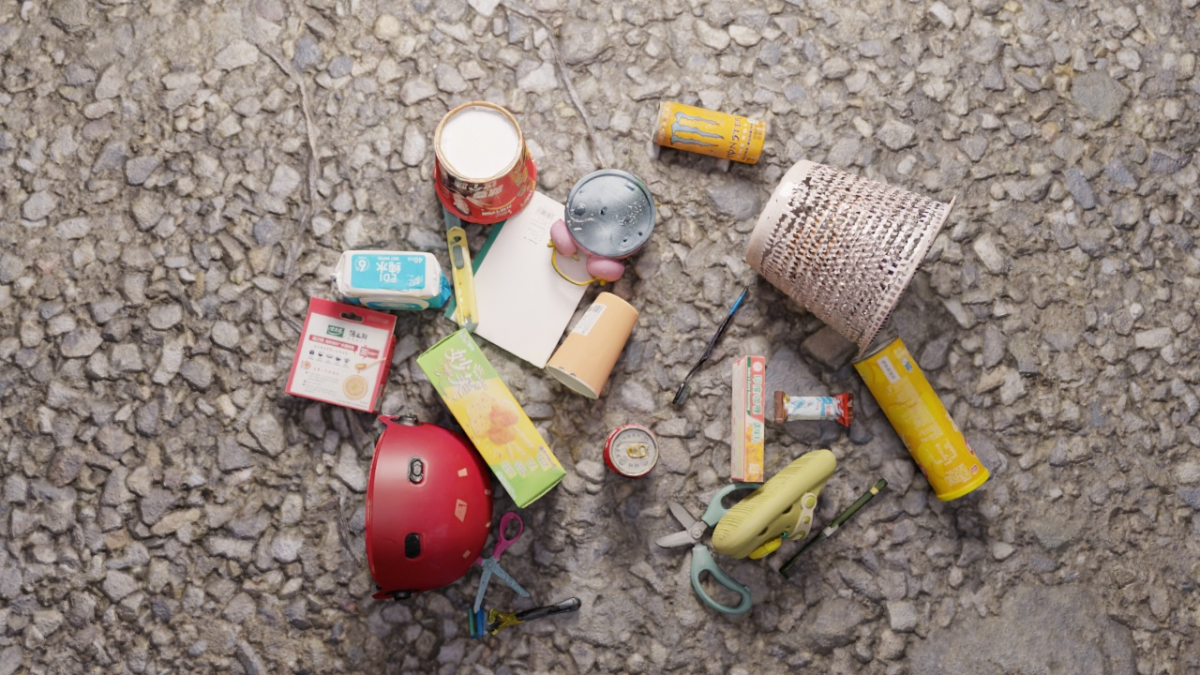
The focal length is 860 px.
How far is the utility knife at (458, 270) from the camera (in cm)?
113.1
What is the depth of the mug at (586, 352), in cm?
110.3
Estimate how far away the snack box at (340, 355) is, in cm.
109.6
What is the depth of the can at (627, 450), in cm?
107.5
